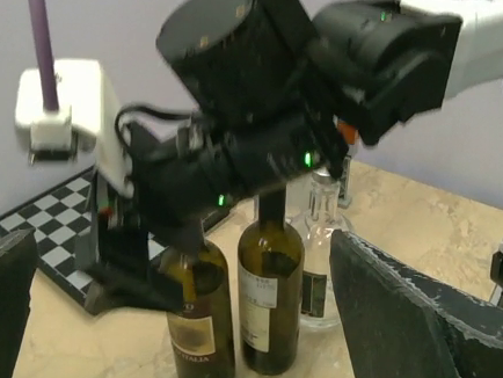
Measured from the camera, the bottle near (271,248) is 525 mm away.
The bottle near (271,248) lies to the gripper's right.
